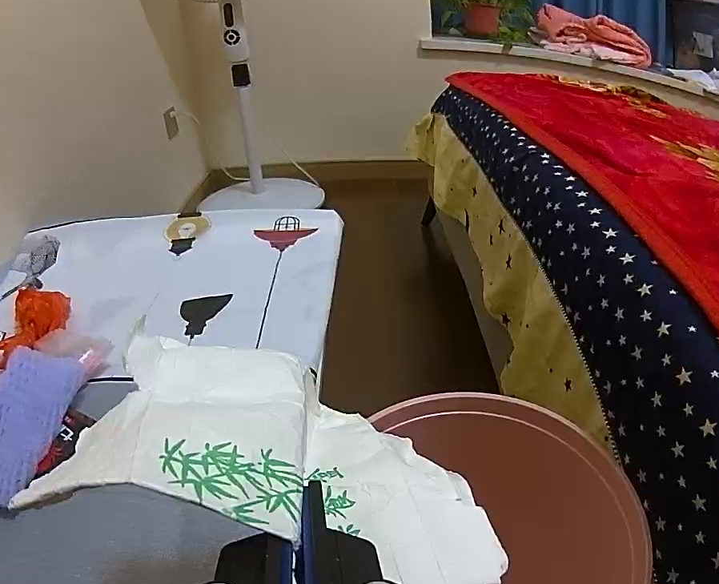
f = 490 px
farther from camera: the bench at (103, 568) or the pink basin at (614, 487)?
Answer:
the pink basin
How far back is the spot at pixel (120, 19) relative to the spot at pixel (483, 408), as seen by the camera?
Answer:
575 mm
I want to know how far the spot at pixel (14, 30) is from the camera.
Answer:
572 mm
